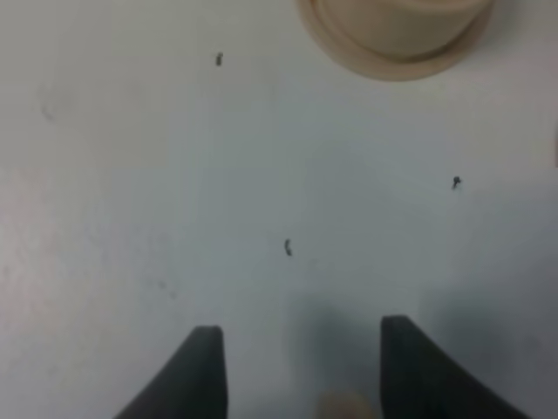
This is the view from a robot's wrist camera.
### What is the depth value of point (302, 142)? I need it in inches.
7.5in.

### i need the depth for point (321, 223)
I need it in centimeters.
18.8cm.

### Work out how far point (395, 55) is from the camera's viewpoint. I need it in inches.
7.4in.

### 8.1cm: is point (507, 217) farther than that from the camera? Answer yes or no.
Yes.

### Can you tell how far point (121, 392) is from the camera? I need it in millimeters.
178mm.

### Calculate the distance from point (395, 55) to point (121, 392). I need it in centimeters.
14.8cm.

